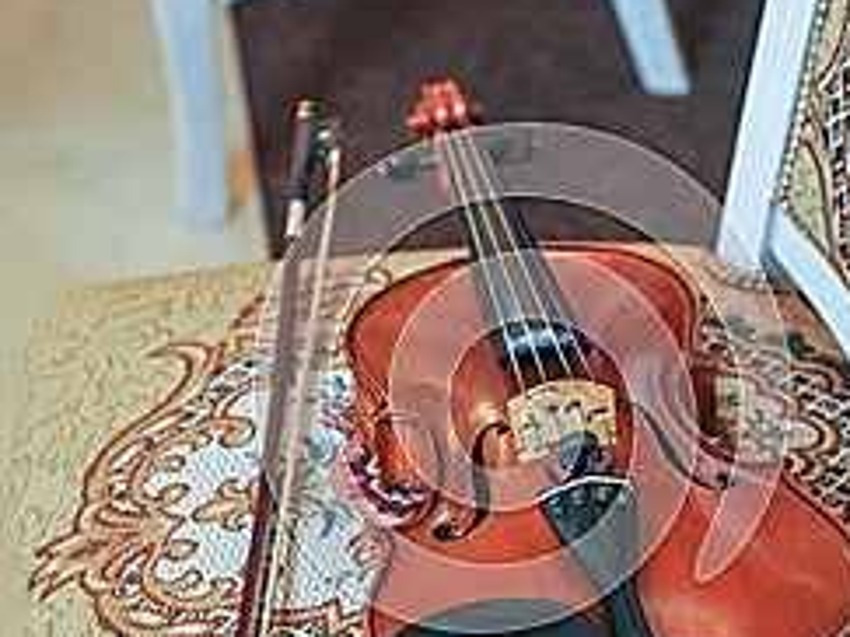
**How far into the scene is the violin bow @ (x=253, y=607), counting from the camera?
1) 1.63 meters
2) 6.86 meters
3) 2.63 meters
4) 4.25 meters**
1

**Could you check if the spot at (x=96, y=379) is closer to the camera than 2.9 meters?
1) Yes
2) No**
1

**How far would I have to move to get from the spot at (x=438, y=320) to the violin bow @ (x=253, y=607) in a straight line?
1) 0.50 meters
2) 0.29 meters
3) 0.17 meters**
3

